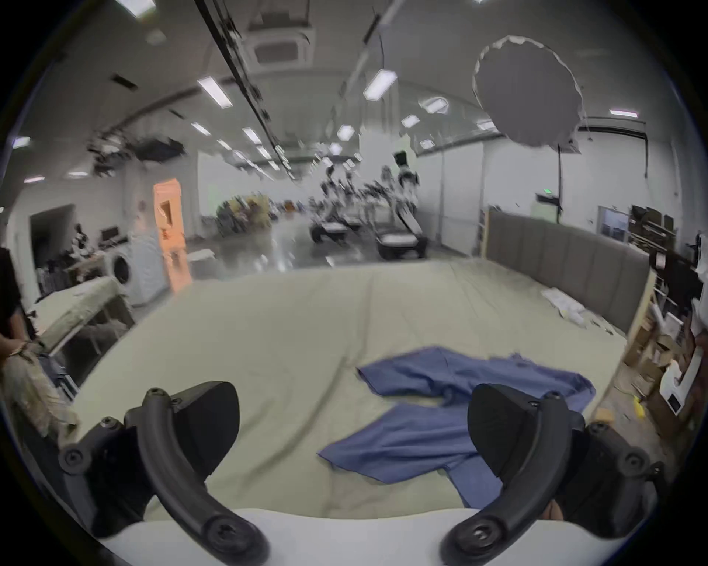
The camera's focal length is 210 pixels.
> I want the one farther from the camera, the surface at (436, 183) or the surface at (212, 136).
the surface at (212, 136)
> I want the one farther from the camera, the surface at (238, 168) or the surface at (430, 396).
the surface at (238, 168)
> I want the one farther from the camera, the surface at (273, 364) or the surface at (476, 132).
the surface at (476, 132)
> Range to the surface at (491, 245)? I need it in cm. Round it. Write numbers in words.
one hundred twenty-three centimetres
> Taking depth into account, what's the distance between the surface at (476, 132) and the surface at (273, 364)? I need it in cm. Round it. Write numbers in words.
one thousand forty-seven centimetres
